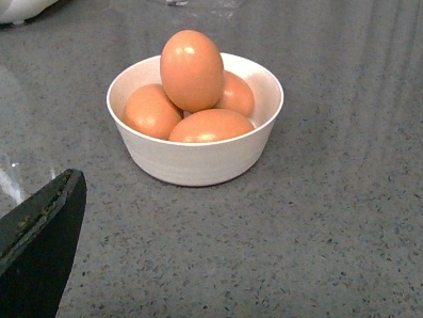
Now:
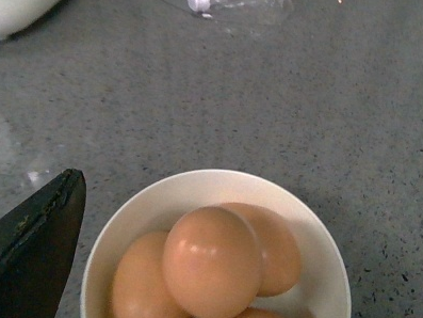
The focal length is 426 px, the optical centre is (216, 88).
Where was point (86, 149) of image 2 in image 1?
[95, 76]
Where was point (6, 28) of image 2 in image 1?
[25, 10]
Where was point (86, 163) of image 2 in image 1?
[96, 82]
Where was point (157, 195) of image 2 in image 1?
[153, 66]
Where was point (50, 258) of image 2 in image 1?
on the gripper
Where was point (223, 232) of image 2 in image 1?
[197, 44]
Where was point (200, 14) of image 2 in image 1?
[174, 3]
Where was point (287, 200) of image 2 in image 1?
[241, 64]
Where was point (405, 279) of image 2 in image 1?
[330, 124]
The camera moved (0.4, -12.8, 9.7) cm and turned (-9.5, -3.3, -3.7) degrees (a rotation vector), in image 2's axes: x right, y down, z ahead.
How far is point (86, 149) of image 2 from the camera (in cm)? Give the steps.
In image 1: (95, 76)
Lens distortion: small
With the camera's turn undone = (95, 76) rotated by (9.5, 3.3, 3.7) degrees = (122, -2)
Shift in y = -2 - 149 = -151 px
Pixels from centre = -2 - 88 = -90 px
Depth = (focal length * move down - pixels from centre * move ahead) / shift = (426 * (-12.8) - (-90) * 9.7) / (-151) = (-5452.8 - (-873)) / (-151) = -4579.8 / (-151) = 30.3 cm
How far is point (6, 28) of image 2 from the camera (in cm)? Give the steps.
In image 1: (25, 10)
Lens distortion: small
With the camera's turn undone = (25, 10) rotated by (9.5, 3.3, 3.7) degrees = (53, -75)
Shift in y = -75 - 28 = -103 px
Pixels from centre = -75 - 88 = -163 px
Depth = (focal length * move down - pixels from centre * move ahead) / shift = (426 * (-12.8) - (-163) * 9.7) / (-103) = (-5452.8 - (-1581.1)) / (-103) = -3871.7 / (-103) = 37.6 cm
